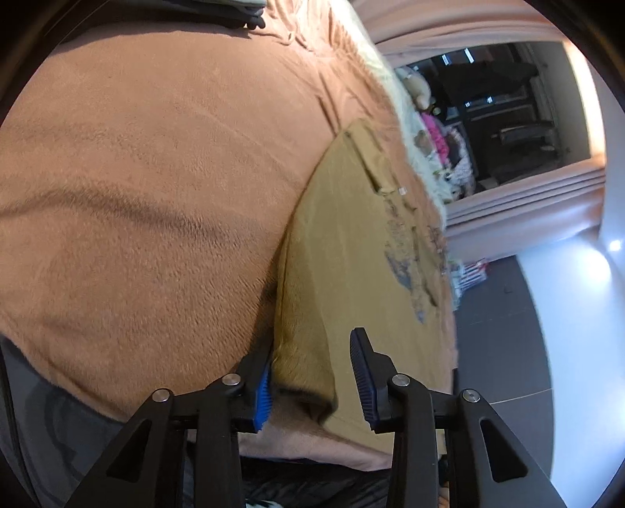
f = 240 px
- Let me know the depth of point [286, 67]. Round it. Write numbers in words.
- Eleven inches.
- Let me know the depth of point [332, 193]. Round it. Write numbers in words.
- Ten inches.
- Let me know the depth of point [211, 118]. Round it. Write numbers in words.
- Five inches.
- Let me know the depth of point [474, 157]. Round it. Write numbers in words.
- Seventy-nine inches.
